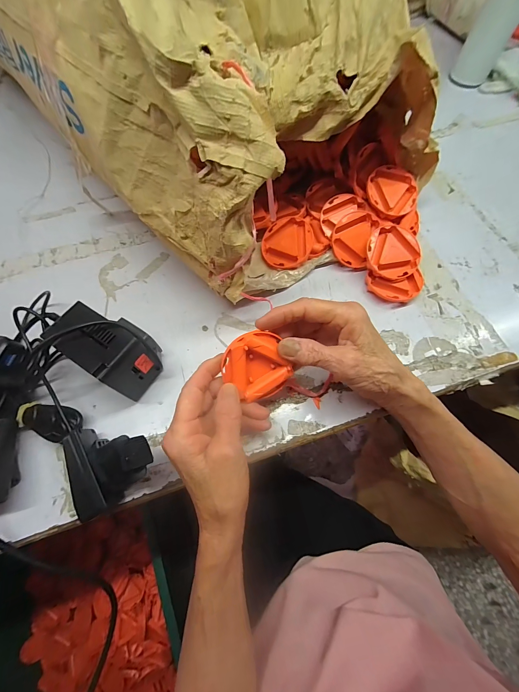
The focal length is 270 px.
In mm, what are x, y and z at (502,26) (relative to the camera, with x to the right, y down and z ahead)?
(410, -539, 464)

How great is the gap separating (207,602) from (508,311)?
42.6 centimetres

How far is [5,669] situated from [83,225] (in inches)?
42.00

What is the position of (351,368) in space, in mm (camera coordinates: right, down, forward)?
(71, 18, 212)

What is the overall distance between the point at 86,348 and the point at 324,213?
307mm

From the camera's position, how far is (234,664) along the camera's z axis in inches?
8.96

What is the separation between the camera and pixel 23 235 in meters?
0.375

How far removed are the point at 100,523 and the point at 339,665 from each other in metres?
0.778

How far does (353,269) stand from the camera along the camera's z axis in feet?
1.141

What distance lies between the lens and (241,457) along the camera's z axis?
20.4 centimetres

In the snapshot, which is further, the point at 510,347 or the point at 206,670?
the point at 510,347

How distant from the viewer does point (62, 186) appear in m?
0.410

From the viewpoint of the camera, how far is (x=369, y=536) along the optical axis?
0.559 metres

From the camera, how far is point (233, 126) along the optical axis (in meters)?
0.174

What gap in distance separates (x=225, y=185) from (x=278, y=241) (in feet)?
0.510

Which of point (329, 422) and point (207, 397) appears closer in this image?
point (207, 397)

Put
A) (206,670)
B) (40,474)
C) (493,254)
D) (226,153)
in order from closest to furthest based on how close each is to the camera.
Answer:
(226,153) < (206,670) < (40,474) < (493,254)

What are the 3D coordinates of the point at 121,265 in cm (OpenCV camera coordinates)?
(-17.7, -10.3, 35.2)

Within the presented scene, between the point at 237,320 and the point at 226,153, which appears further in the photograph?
the point at 237,320

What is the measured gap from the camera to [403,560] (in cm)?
35.9

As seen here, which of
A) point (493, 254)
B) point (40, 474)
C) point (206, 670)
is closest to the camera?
point (206, 670)

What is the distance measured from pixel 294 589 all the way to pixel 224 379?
0.269 metres

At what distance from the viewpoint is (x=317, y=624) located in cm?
27.9
